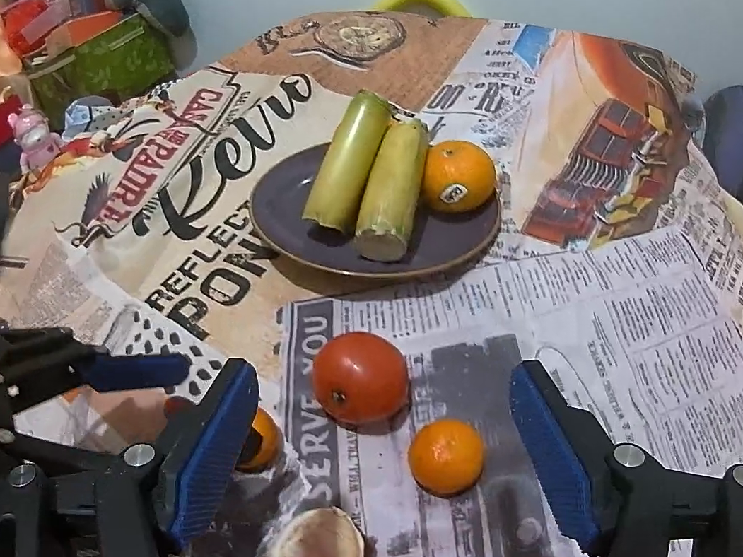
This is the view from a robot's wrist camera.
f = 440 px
Hey, how wide's the corn at (341, 182)?
3.4 cm

I'm about to grab the tomato at (360, 377). How wide is it?
4.8 cm

Which one is more distant from the lens: the tomato at (360, 377) or the dark purple plate at (442, 242)?
the dark purple plate

What's the depth of the corn at (341, 182) in this frame?
30.2 cm

